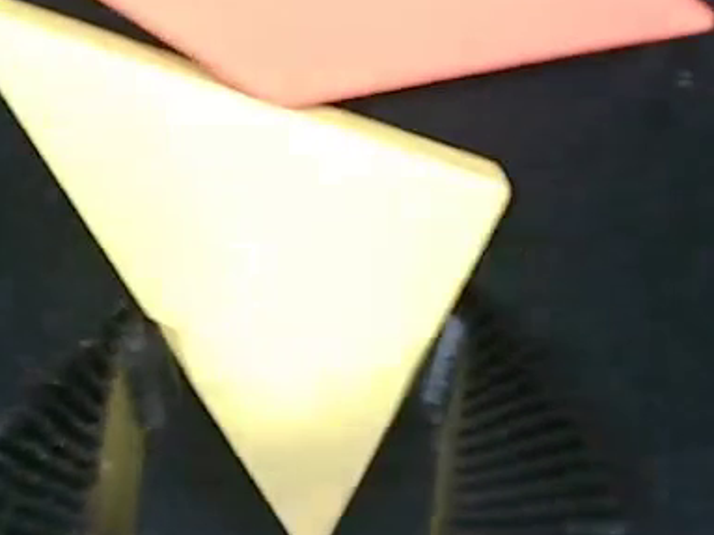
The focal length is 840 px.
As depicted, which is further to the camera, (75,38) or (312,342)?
(312,342)

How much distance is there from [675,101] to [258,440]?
0.235ft

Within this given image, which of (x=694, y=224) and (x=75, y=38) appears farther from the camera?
(x=694, y=224)

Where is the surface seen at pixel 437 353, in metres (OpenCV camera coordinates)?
(0.010, 0.011, 0.115)

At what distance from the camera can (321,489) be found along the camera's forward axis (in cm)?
12.9

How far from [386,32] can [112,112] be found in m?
0.033

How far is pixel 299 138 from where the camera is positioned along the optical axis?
0.324 ft

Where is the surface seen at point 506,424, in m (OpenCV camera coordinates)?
(0.017, 0.018, 0.102)

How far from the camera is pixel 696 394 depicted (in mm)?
134

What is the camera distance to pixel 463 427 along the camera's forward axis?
102 mm

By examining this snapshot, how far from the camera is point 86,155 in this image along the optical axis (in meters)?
0.099

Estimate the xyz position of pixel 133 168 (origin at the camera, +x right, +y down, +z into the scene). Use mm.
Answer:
(-27, -12, 100)

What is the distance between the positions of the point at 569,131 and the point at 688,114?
0.048 ft

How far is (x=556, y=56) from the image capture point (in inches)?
4.08

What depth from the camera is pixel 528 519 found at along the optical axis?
0.090 meters

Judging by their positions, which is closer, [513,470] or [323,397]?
[513,470]

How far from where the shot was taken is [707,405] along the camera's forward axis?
0.136 m

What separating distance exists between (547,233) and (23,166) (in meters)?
0.069

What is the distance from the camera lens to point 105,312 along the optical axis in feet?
0.382

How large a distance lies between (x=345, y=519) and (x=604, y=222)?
0.063 metres

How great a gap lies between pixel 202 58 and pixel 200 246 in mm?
24
